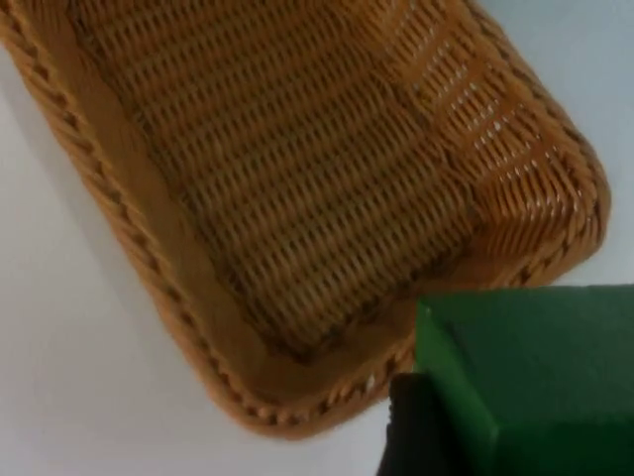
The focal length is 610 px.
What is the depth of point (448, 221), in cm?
31.4
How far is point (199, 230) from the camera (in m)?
0.301
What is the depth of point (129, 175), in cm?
26.2
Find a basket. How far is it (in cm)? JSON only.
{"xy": [300, 166], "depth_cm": 31.5}
